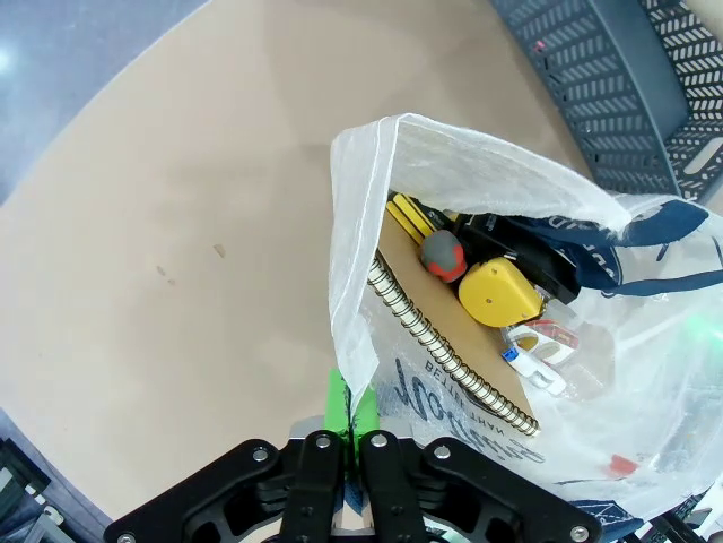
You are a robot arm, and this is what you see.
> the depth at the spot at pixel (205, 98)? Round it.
0.31 meters
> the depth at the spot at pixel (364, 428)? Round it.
0.11 meters
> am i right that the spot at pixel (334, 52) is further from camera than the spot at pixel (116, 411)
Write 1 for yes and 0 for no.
0
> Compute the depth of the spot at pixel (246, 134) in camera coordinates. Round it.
0.32 meters
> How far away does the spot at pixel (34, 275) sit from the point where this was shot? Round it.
0.32 meters
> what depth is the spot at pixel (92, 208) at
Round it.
0.32 meters
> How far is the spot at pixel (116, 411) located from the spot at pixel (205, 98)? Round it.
0.32 meters
